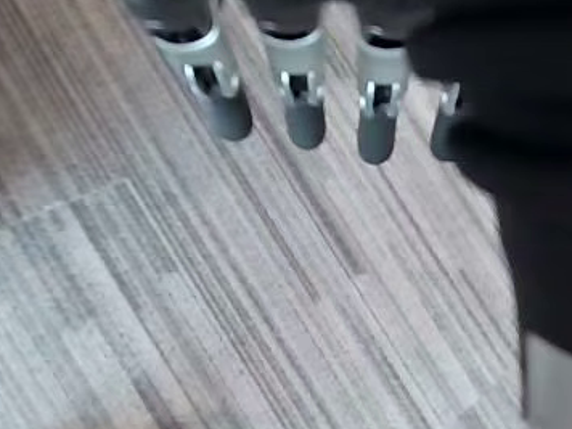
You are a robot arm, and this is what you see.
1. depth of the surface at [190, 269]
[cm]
about 59.1 cm
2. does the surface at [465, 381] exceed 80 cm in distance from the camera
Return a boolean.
false
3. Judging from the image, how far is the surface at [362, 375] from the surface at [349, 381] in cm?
about 1.8 cm
